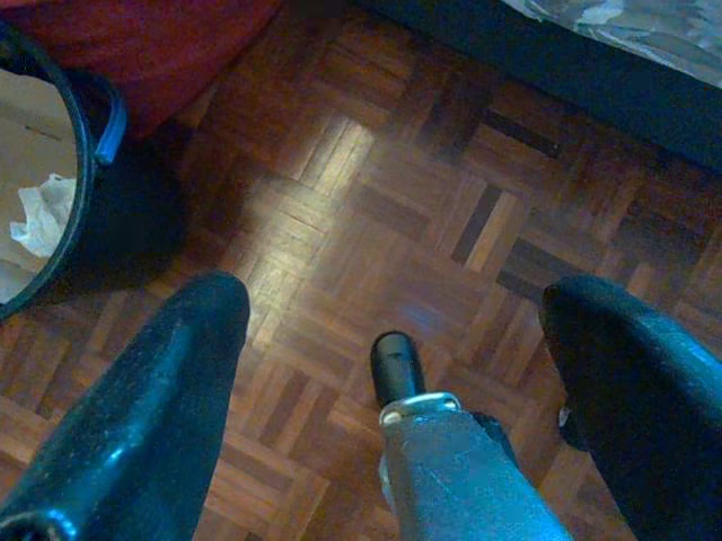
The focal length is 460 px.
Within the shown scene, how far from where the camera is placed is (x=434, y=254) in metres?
0.66

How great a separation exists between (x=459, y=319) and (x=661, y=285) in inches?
11.39

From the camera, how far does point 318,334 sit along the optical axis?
668mm

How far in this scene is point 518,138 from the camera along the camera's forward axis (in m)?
0.65

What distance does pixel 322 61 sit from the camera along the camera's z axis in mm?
661

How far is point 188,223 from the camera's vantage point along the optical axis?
0.68 meters

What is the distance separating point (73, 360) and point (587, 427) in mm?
774

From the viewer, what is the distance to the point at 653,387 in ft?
0.22

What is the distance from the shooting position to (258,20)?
0.64 metres

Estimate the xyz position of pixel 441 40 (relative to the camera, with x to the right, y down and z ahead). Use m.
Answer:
(0.112, -0.327, 0.638)

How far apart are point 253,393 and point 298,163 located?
34.3 cm

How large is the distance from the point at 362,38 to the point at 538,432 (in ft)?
2.03

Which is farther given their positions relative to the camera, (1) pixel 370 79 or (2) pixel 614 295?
(1) pixel 370 79

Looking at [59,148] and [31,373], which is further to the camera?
[31,373]

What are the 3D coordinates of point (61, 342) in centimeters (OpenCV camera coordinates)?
(-45.2, 10.4, 68.9)

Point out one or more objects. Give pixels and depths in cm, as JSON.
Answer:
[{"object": "dark bin", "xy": [84, 169], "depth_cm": 37.6}]

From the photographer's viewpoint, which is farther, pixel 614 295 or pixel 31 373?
pixel 31 373

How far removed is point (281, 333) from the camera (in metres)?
0.67
